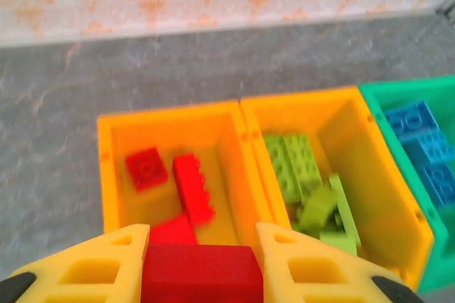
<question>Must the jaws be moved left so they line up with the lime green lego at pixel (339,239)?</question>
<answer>No.</answer>
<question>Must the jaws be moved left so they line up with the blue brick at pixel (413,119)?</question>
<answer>No.</answer>
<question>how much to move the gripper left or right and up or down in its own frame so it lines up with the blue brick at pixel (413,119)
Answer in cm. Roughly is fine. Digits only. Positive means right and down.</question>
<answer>(21, 6)</answer>
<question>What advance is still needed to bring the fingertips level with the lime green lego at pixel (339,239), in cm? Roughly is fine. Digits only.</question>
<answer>13</answer>
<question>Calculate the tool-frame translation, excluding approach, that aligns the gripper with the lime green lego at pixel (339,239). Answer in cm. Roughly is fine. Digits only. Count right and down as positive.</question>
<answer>(11, 13)</answer>
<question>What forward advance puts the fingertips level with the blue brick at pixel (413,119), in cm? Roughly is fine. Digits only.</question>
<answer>22</answer>
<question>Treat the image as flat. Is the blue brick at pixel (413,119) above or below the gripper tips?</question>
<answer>Above.</answer>
